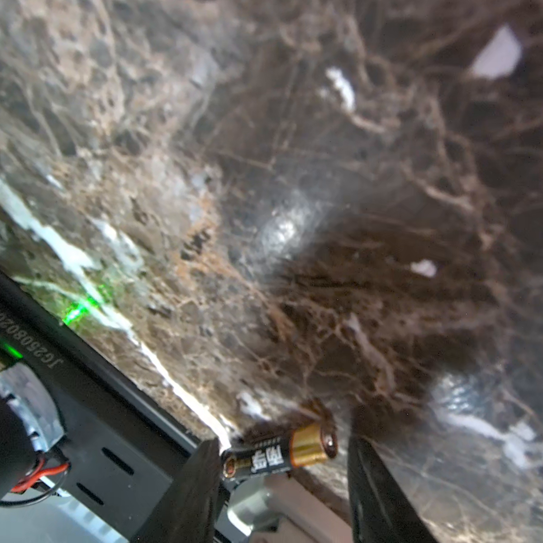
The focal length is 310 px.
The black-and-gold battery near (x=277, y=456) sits 3 mm from the gripper's fingertips.
